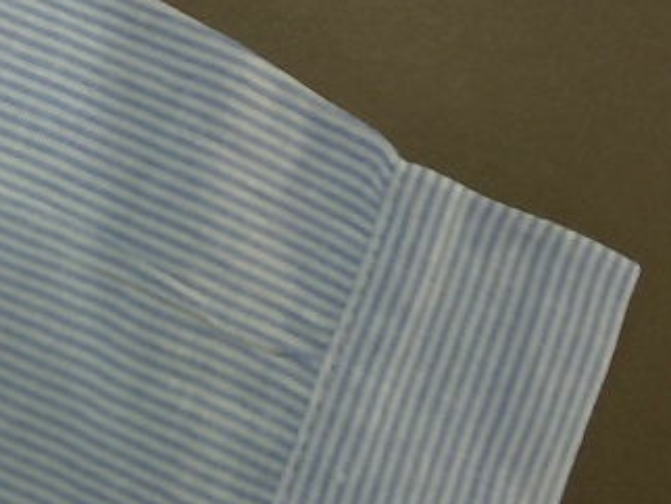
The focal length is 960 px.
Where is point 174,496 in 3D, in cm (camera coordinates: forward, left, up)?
(16.9, 2.8, -4.2)

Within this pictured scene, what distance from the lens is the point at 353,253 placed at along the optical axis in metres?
0.168

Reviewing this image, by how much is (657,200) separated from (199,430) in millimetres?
88

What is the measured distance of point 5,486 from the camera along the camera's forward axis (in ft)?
0.553

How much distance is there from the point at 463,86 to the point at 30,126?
0.077 metres

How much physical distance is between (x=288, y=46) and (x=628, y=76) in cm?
5.9

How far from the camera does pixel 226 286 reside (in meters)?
0.168

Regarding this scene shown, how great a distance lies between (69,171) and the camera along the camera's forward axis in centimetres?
16.8

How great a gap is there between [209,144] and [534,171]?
0.185ft

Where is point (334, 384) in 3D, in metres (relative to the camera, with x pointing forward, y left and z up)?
(0.168, 0.000, -0.022)

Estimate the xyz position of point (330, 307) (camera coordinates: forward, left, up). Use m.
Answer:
(0.168, 0.001, -0.009)

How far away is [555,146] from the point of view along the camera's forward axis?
0.168 meters

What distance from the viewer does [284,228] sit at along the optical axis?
0.168 meters

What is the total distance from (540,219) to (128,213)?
0.071 meters

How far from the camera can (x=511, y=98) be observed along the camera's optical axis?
16.7 cm

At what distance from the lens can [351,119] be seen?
0.549ft

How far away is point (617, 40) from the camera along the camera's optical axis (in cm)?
16.8
